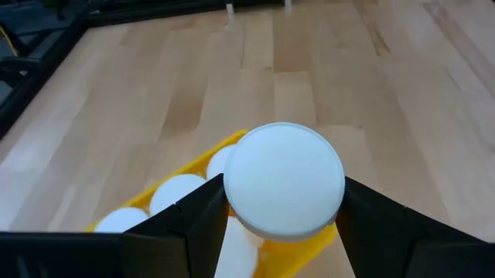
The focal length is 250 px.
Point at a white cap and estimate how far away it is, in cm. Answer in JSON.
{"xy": [284, 177], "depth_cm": 8.7}
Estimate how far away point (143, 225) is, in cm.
6.5
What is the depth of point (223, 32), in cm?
42.6
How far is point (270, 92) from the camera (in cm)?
32.1
